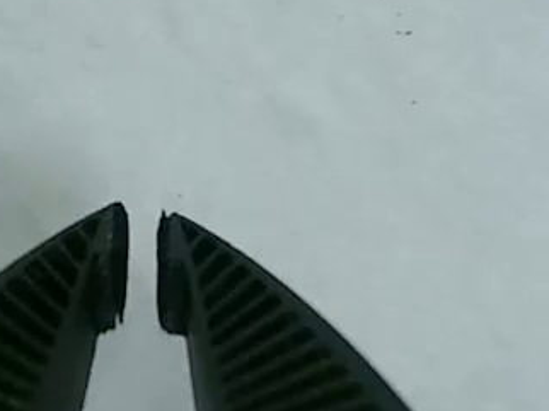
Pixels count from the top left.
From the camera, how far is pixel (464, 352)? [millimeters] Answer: Roughly 167mm.
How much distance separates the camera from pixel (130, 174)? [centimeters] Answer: That's 14.8cm.
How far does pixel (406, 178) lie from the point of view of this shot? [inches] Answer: I'd estimate 6.1in.
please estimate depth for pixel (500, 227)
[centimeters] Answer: About 16.0cm.
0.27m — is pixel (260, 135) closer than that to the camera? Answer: Yes
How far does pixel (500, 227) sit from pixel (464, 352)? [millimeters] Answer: Roughly 27mm in a straight line.
